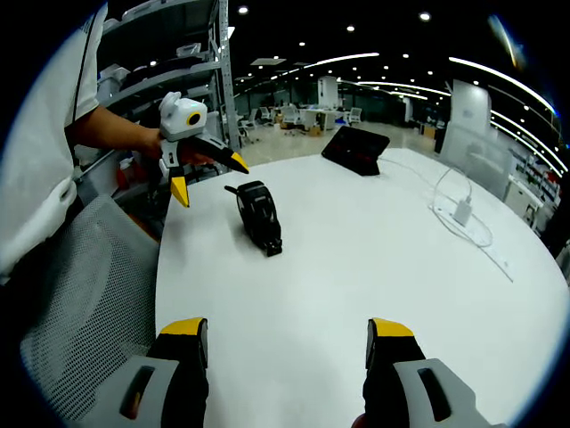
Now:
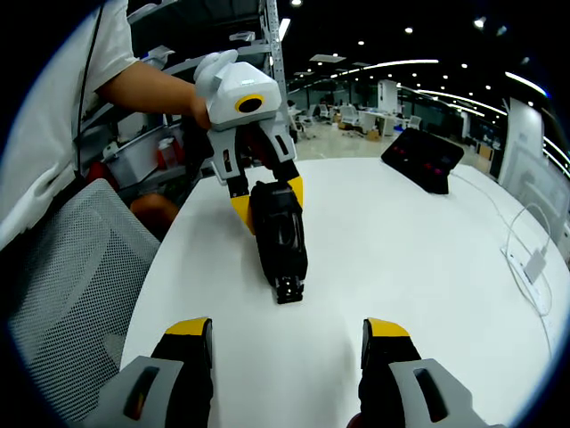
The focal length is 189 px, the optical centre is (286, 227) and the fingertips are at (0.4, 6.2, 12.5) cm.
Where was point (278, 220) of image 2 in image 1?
[261, 202]
